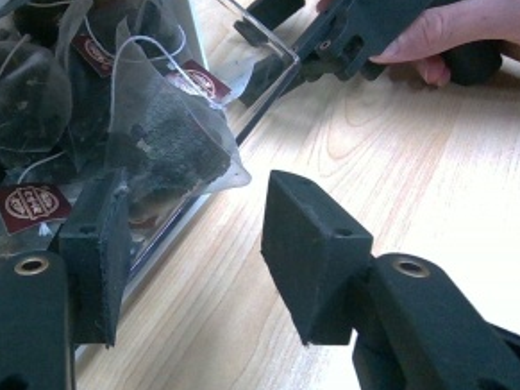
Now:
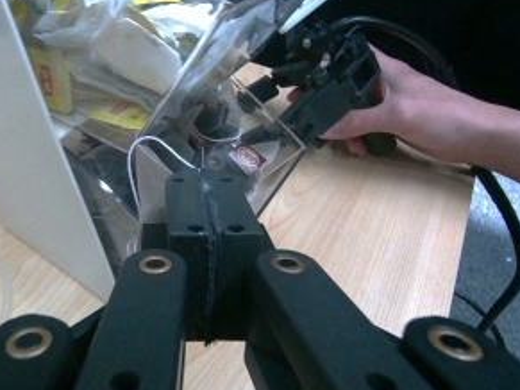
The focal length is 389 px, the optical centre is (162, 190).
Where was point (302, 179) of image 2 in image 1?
[346, 132]
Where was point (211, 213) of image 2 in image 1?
on the gripper
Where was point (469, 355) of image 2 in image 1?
on the gripper
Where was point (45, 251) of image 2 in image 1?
out of view
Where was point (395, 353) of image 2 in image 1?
on the gripper
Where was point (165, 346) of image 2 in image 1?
on the gripper
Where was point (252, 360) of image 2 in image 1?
on the gripper
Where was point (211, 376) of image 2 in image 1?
out of view
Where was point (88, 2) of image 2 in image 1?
out of view
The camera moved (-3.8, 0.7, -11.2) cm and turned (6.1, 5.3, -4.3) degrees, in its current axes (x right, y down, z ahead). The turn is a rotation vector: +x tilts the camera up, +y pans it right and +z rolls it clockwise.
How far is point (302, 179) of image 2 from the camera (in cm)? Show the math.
Same point in image 1: (346, 132)
Lens distortion: small
Corrected for the turn = (346, 132) rotated by (-6.1, -5.3, 4.3) degrees = (305, 187)
Disparity in y = 187 - 179 = 8 px, too small to triangulate
Depth ≈ 34.4 cm
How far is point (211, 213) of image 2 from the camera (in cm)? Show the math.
Same point in image 1: it moves with the camera, so can't triangulate
Depth ≈ 9.3 cm
